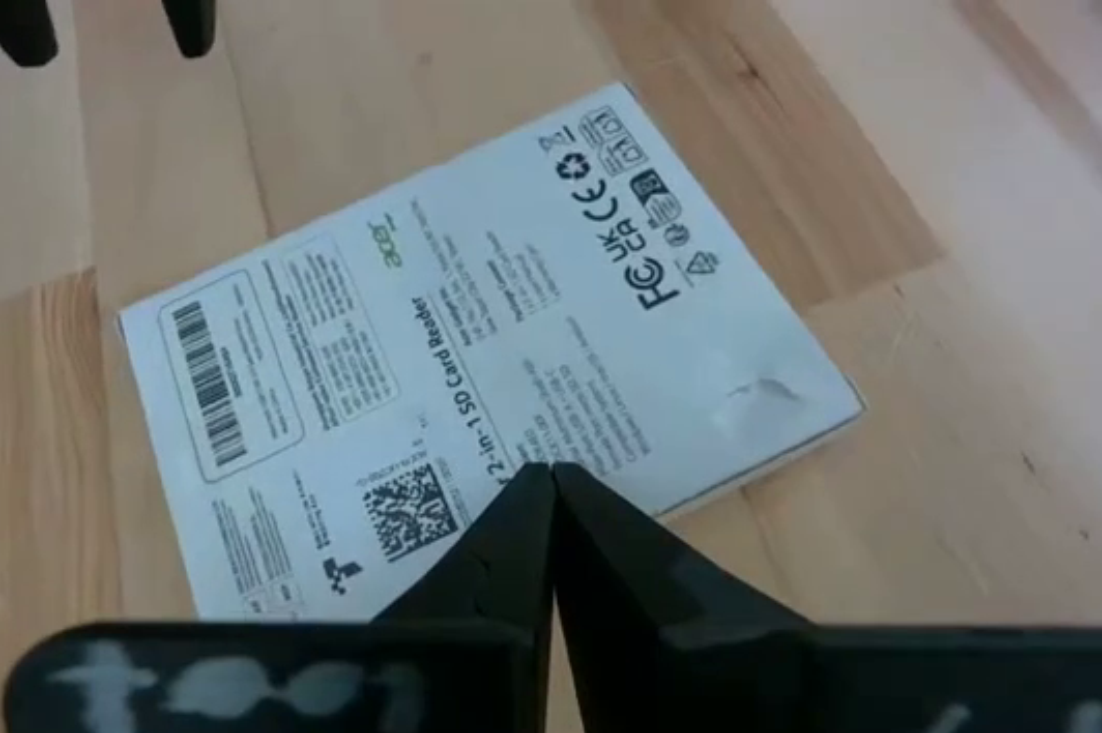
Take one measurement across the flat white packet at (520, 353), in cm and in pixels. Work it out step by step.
Real size ≈ 10.8 cm
Opposite edges: (173, 513), (747, 249)
Size in the image = √((747 − 173)² + (513 − 249)²) = 632 px
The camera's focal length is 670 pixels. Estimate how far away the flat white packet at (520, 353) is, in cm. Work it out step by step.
Distance from the camera = focal length × real size ÷ size in the image = 670 × 10.8 ÷ 632 = 11.4 cm
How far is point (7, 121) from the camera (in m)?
0.159
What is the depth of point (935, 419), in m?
0.112
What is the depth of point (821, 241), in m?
0.124
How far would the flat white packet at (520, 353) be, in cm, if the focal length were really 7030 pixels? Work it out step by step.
Distance from the camera = focal length × real size ÷ size in the image = 7030 × 10.8 ÷ 632 = 120.1 cm
